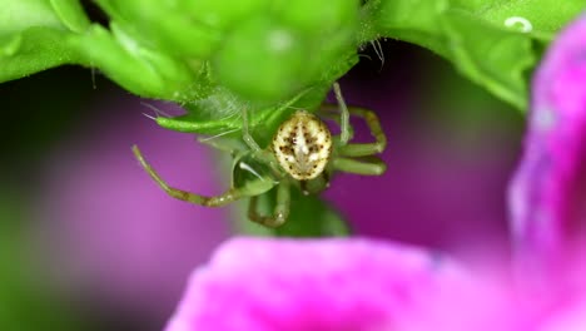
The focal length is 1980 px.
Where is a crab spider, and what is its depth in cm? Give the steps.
Pixel: (293, 162)
Opposite edges: (170, 194), (383, 134)
Size in pixels = √((383 − 170)² + (194 − 134)²) = 221 px
True size ≈ 1.1 cm
Depth = focal length × true size / size in pixels = 1980 × 1.1 / 221 = 9.9 cm
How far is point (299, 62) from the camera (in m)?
0.081
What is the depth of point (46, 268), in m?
0.126
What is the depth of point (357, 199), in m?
0.120
